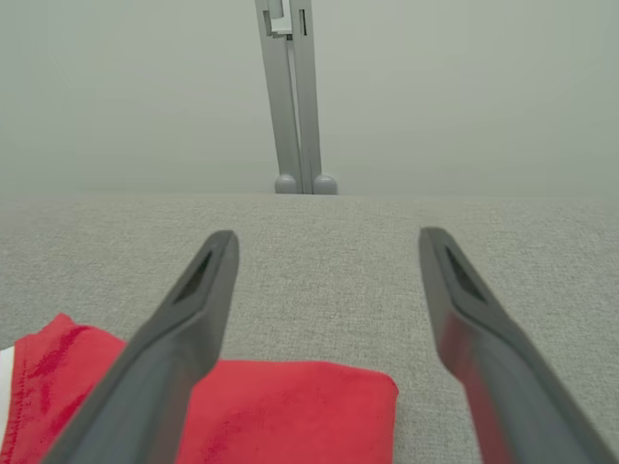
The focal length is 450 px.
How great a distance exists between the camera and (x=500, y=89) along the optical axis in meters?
0.630

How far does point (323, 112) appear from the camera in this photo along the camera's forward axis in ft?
2.293

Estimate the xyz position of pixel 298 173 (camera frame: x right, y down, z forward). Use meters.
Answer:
(-0.018, -0.099, 0.770)

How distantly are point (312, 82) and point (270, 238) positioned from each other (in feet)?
1.214

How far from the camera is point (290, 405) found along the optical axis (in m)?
0.218

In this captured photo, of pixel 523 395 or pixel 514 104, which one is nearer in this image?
pixel 523 395

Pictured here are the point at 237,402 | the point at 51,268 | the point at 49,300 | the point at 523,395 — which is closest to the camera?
the point at 523,395

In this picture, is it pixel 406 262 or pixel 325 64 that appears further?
pixel 325 64

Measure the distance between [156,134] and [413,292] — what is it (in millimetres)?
600

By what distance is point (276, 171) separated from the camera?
0.773 metres

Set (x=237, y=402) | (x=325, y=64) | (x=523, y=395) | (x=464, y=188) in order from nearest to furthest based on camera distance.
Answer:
(x=523, y=395), (x=237, y=402), (x=325, y=64), (x=464, y=188)

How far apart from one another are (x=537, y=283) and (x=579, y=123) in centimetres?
43.2

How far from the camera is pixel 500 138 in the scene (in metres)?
0.671

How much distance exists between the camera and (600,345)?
27.4cm

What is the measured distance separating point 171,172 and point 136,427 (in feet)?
2.592

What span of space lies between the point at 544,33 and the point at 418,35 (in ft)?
0.534

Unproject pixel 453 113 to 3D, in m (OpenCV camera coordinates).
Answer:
(0.214, -0.176, 0.663)

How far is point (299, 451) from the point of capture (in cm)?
20.4

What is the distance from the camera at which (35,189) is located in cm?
87.4

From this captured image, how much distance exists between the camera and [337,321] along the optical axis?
30.1 centimetres

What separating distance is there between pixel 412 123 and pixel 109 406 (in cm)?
67.2

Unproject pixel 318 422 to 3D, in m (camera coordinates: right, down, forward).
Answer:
(0.004, 0.088, 0.214)

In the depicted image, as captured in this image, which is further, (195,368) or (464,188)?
(464,188)
